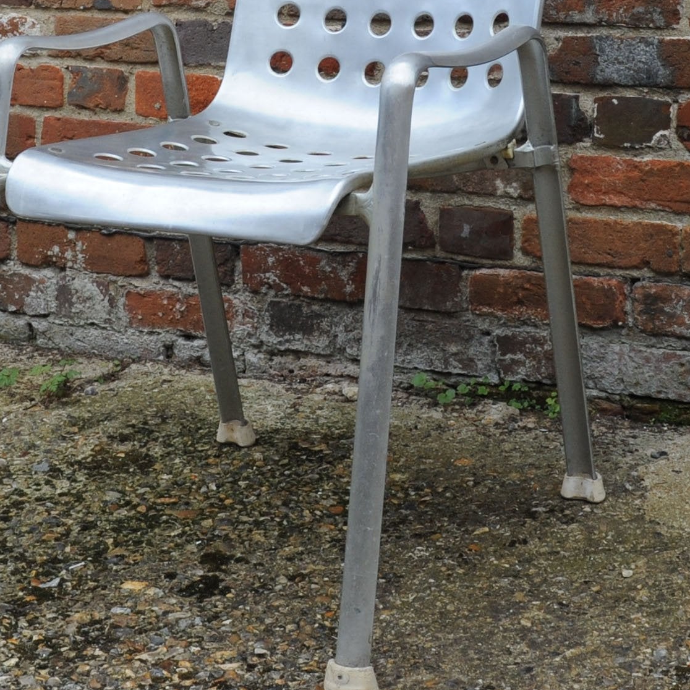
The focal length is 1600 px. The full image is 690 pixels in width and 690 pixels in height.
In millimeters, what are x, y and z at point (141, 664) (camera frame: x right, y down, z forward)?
(-234, 366, 1858)

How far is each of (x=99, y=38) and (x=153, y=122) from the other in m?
0.89

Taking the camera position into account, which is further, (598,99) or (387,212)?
(598,99)

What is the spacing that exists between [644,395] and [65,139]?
3.86 feet

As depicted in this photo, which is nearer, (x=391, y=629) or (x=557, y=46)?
(x=391, y=629)

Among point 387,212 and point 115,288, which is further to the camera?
point 115,288

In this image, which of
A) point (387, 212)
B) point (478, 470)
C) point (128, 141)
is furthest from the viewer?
point (478, 470)

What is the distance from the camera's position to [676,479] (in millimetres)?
2433

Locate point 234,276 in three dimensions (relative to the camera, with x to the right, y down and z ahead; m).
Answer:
(-0.20, -0.13, 2.93)

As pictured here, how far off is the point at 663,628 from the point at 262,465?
747 mm

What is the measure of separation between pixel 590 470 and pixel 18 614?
0.86 meters

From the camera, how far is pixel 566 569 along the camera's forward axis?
213 cm

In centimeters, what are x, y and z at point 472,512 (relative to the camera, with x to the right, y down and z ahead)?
(18, 24, 233)

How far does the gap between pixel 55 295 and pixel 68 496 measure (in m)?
0.79

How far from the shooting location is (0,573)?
2.09 meters

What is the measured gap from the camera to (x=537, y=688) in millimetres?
1817

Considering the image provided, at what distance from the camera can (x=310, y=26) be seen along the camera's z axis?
7.72ft

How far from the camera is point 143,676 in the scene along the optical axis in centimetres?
183

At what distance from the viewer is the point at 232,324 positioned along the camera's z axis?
9.66ft

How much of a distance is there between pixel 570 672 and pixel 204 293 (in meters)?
0.86

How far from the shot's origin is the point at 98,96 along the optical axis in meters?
2.94

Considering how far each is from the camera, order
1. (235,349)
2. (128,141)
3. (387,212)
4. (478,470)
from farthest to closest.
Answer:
1. (235,349)
2. (478,470)
3. (128,141)
4. (387,212)

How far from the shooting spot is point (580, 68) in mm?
2611
